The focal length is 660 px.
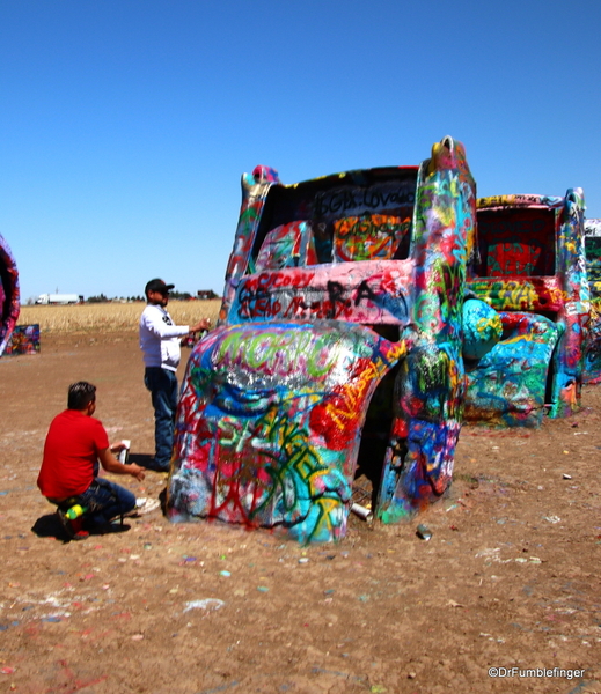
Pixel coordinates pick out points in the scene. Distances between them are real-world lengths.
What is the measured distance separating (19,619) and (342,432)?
6.75 ft

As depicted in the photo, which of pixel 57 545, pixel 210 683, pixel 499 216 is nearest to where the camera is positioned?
pixel 210 683

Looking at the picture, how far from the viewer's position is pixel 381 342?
4555 millimetres

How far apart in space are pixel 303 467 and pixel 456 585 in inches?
44.7

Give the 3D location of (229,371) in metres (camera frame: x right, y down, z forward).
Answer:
(-0.49, 0.17, 4.54)

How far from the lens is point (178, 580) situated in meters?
3.67

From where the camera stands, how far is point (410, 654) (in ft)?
9.56

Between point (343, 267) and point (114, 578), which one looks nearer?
point (114, 578)

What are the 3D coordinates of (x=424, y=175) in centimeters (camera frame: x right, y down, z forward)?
(97, -135, 514)

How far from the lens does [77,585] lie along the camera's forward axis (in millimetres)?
3602

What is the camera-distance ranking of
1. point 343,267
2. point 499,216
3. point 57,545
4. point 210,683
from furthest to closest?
point 499,216
point 343,267
point 57,545
point 210,683

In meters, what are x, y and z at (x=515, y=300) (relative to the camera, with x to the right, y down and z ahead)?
(2.63, -0.57, 7.99)

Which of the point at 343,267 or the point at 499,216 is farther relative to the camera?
the point at 499,216

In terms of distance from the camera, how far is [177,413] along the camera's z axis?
4.77 metres

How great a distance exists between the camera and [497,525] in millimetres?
4668

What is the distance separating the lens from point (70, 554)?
13.3ft

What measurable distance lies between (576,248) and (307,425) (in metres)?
5.31

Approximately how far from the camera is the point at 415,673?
2766 mm

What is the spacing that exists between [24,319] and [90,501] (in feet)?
114

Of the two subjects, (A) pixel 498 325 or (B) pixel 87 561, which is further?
(A) pixel 498 325

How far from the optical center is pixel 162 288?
593 centimetres

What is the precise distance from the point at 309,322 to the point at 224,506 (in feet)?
4.73

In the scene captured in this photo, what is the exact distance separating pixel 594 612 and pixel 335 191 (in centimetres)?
388
